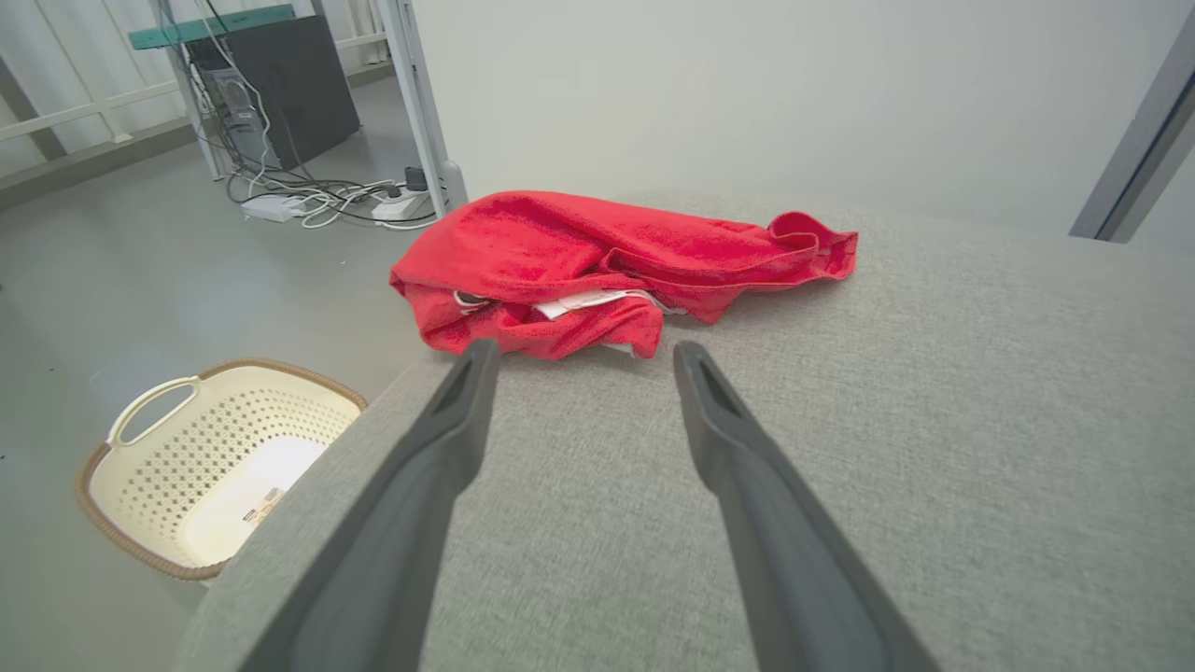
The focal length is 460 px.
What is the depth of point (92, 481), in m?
0.50
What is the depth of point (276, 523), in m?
0.20
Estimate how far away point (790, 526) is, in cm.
6.2
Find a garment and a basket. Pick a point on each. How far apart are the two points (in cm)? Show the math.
Garment: pixel (606, 266), depth: about 25.7 cm
Basket: pixel (202, 458), depth: about 60.2 cm
Difference in the image plane: about 58.6 cm
Depth difference = 60.2 - 25.7 = 34.5 cm
Distance = sqrt(difference in the image plane^2 + depth difference^2) = sqrt(58.6^2 + 34.5^2) = 68.0 cm
